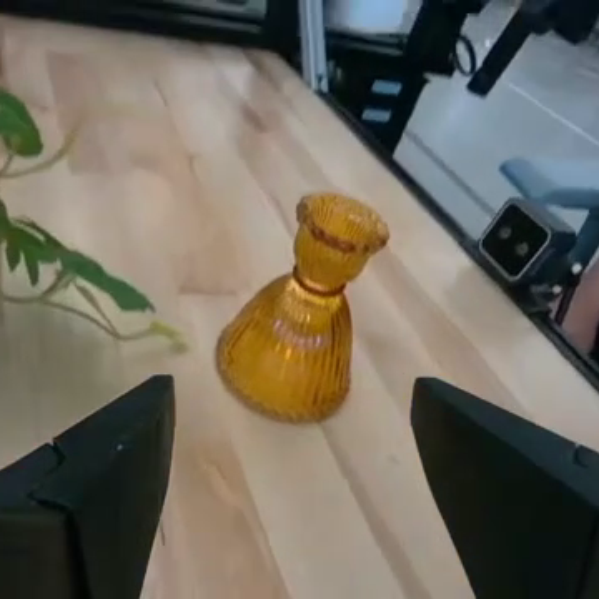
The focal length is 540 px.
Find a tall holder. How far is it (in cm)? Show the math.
Location: (285, 341)
Edge pixels: (270, 414), (329, 193)
Size in the image = √((329 − 270)² + (414 − 193)²) = 229 px
Physical size ≈ 10.3 cm
Distance from the camera = focal length × physical size ÷ size in the image = 540 × 10.3 ÷ 229 = 24.3 cm
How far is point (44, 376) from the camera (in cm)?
23.7
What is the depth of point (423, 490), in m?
0.25
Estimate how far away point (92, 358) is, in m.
0.25
